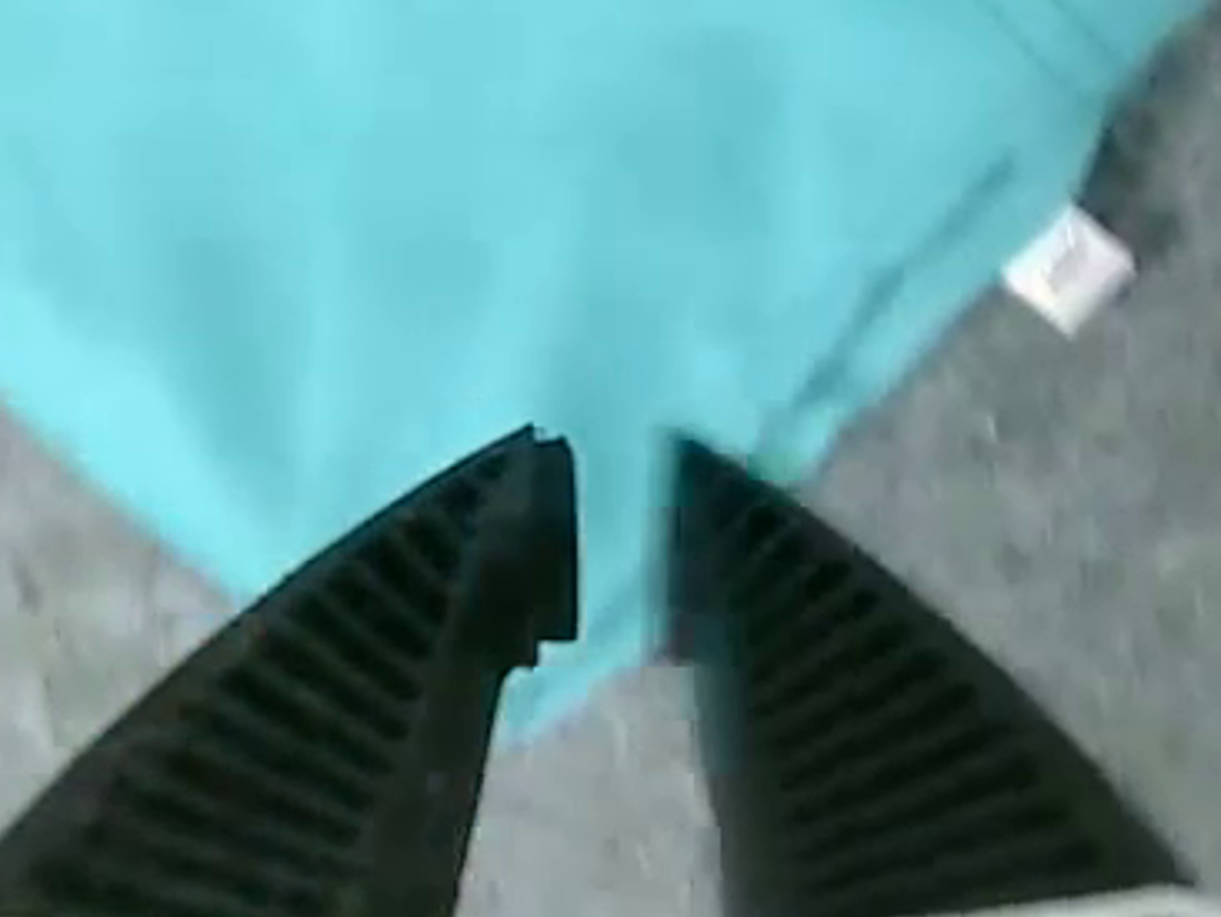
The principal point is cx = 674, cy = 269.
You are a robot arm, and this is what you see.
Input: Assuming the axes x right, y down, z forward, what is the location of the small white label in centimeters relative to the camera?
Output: [5.4, 0.0, 20.6]
